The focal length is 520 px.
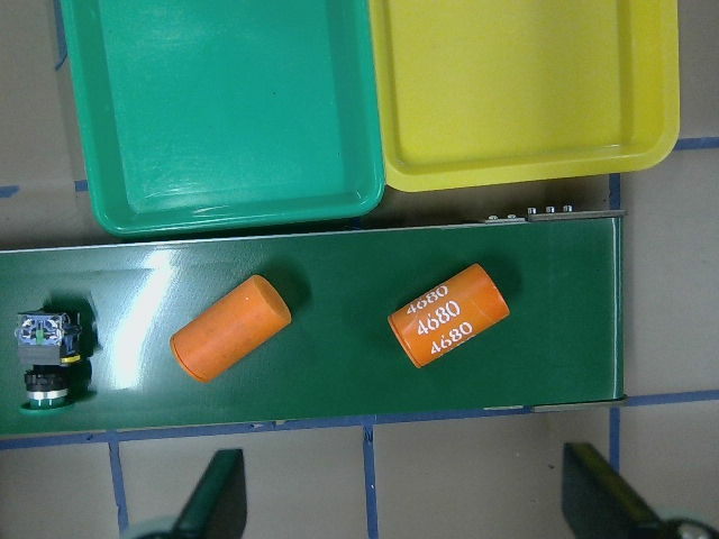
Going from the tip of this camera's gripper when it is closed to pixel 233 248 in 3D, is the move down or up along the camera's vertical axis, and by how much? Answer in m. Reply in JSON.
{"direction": "up", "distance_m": 0.074}

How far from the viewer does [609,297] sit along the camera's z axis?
0.423m

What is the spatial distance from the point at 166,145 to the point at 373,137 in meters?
0.185

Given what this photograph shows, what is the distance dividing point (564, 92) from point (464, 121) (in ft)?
0.304

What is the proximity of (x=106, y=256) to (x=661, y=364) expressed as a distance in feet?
1.672

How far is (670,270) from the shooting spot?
0.487m

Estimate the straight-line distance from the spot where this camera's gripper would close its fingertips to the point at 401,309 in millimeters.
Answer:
258

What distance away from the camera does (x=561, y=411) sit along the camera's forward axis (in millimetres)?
502

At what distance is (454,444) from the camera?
0.504 m

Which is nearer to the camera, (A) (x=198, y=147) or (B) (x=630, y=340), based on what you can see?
(A) (x=198, y=147)

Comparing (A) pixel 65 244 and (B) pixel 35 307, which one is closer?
(B) pixel 35 307

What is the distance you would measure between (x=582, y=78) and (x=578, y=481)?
1.374 ft

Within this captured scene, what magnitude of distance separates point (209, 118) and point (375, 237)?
18.8cm

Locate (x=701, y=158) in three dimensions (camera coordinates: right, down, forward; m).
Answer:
(0.308, -0.098, 0.475)

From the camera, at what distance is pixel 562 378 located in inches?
16.93

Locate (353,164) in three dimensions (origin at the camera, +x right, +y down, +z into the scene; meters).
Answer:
(-0.012, -0.090, 0.462)

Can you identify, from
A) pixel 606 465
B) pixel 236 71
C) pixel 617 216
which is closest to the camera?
pixel 606 465

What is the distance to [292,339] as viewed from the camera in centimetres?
42.6

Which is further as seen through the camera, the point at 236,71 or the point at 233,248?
the point at 236,71

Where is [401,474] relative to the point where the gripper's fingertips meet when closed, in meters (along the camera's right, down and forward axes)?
(0.024, 0.144, 0.347)

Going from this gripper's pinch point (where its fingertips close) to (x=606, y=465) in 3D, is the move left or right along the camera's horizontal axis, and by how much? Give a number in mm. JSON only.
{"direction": "right", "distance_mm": 50}

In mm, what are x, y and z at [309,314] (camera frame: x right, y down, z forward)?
(-46, 40, 423)

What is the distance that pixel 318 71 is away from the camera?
1.494ft

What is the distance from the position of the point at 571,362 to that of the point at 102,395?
390 mm

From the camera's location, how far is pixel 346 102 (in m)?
0.455

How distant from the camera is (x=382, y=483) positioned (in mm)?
507

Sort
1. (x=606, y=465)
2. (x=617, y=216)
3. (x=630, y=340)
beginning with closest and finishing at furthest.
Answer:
(x=606, y=465), (x=617, y=216), (x=630, y=340)
